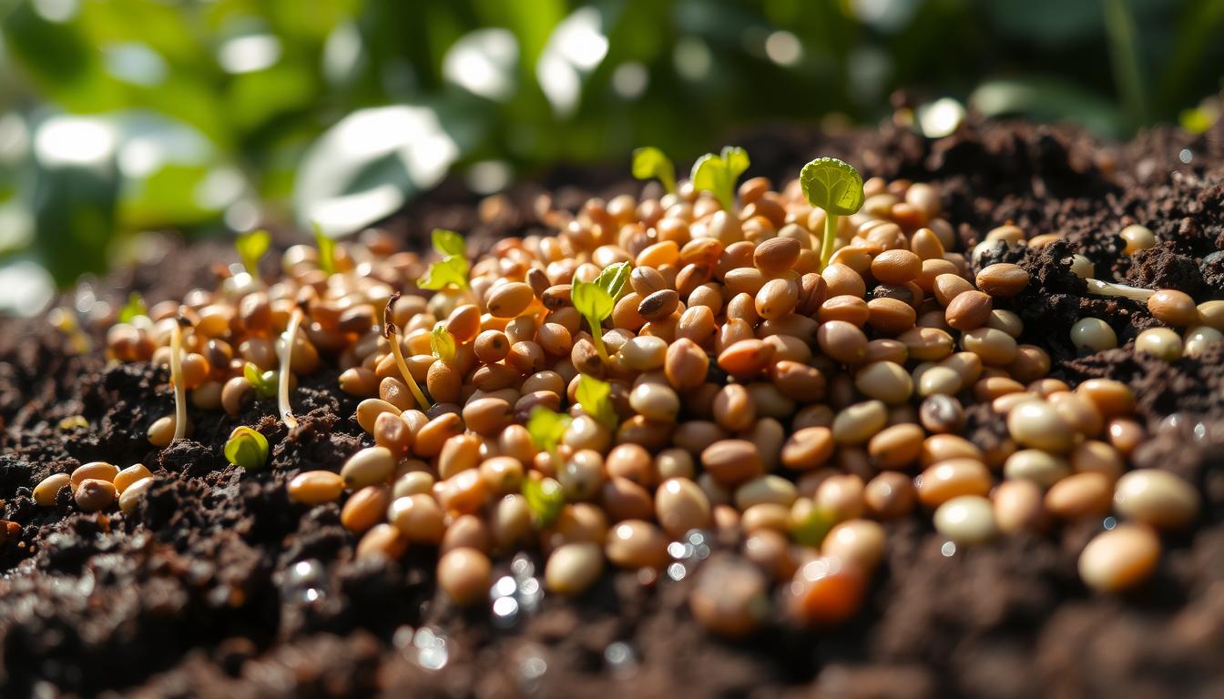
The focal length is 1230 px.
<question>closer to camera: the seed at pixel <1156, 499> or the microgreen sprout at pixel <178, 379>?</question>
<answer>the seed</answer>
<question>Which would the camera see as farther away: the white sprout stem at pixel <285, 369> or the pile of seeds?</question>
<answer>the white sprout stem</answer>
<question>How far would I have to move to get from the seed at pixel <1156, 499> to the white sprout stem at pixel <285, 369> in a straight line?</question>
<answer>3.9 inches</answer>
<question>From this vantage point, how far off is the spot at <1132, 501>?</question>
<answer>4.5 inches</answer>
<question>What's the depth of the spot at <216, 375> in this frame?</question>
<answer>6.2 inches</answer>
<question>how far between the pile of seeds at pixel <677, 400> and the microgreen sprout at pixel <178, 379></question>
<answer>2.5 inches</answer>
